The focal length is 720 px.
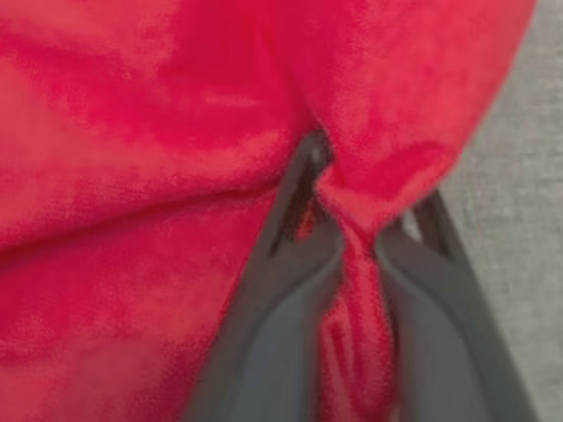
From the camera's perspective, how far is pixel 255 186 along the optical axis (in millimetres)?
114

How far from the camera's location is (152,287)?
0.113m

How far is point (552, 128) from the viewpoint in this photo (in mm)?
121

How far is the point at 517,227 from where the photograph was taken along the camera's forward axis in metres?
0.116

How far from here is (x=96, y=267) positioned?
11.8 cm

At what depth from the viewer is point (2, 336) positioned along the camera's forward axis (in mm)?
119
